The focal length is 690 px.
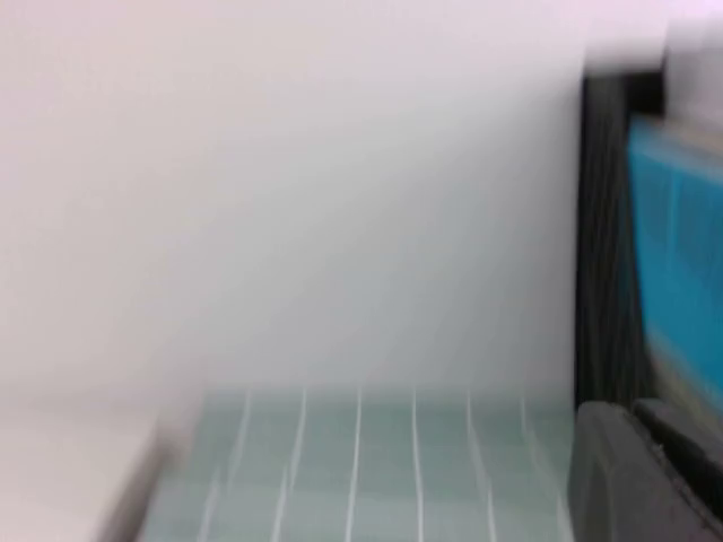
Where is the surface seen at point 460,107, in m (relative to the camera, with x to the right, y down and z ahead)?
(0.076, -0.134, 0.542)

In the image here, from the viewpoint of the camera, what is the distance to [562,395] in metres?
0.59

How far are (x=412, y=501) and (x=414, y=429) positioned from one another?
0.301ft

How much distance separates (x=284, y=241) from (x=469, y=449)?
0.22 metres

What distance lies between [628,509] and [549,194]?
499 millimetres

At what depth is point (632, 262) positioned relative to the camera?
1.460 feet

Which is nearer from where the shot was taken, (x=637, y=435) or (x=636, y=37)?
(x=637, y=435)

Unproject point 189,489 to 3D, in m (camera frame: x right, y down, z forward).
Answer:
(-0.123, 0.149, 0.487)

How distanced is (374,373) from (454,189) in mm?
170

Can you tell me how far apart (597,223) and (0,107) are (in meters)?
0.46

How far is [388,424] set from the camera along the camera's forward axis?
57.2cm

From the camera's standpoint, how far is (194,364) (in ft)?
1.91

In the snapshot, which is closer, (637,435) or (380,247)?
(637,435)

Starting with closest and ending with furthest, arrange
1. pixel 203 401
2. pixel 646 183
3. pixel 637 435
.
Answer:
pixel 637 435, pixel 646 183, pixel 203 401

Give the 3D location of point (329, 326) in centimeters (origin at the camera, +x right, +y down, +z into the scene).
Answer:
(-2.9, 4.2, 57.7)

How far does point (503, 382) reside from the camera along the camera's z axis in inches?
23.24

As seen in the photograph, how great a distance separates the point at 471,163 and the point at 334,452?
0.25m

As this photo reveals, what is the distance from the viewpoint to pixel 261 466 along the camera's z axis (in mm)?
517

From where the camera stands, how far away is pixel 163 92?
0.53 meters

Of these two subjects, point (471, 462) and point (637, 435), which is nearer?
point (637, 435)

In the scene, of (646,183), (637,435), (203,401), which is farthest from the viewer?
(203,401)

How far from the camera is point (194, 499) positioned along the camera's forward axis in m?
0.48

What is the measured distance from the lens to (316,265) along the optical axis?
0.56 metres
